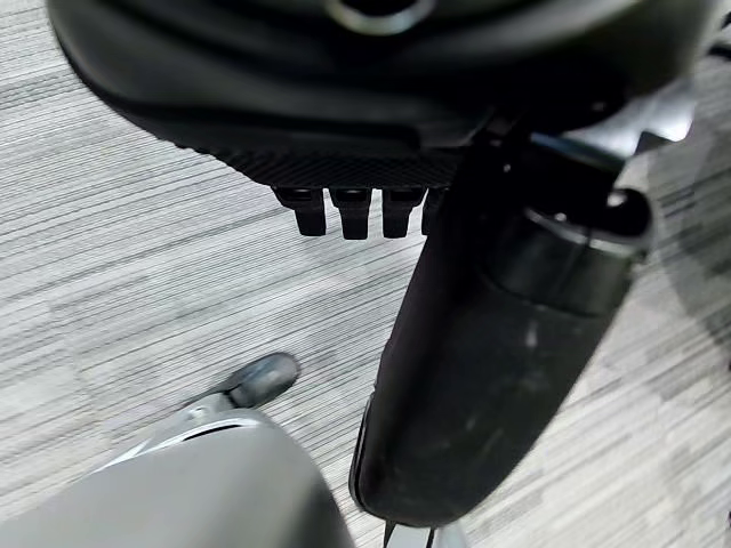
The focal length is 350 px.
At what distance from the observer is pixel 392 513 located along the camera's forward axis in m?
0.086

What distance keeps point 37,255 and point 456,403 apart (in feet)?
2.212

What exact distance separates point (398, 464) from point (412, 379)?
2.4 cm

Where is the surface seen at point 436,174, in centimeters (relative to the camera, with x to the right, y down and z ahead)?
(1.2, -2.5, 7.7)

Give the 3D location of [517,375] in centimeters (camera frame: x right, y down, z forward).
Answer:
(2.2, 1.4, 5.5)

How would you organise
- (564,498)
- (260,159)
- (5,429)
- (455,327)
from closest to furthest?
(455,327)
(260,159)
(5,429)
(564,498)

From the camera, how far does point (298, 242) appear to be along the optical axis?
1.919ft

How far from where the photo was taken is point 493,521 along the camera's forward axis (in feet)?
2.241

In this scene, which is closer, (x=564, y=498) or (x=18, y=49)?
(x=18, y=49)

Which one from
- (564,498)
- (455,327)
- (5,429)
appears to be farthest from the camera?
(564,498)

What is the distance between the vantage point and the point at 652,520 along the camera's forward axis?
0.782m

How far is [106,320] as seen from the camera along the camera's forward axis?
515mm

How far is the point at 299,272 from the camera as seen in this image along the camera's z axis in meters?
0.584

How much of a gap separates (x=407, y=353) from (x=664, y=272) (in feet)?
3.177

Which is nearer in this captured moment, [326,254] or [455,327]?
[455,327]

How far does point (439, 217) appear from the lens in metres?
0.061

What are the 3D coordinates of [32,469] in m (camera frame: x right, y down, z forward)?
(-0.504, 0.261, 0.488)

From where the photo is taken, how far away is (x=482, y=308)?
5.3 cm

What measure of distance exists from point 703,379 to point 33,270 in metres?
1.329

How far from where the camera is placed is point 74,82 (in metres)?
0.509

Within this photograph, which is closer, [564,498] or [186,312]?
[186,312]

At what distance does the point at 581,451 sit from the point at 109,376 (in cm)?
88.4

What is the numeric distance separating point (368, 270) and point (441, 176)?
53.5 cm
